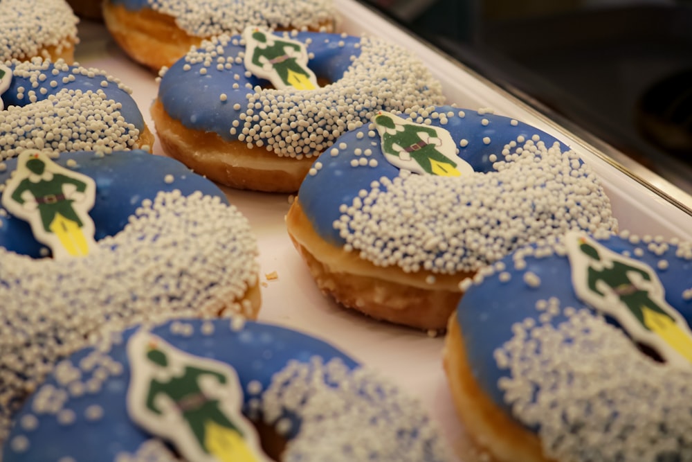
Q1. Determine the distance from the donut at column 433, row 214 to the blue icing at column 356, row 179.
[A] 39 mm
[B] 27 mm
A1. B

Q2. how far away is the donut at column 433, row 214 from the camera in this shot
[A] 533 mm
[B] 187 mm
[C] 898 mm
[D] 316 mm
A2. D

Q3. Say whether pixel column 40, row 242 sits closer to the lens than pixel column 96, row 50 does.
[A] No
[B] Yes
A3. B

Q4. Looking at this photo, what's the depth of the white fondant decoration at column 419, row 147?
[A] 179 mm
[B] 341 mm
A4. B

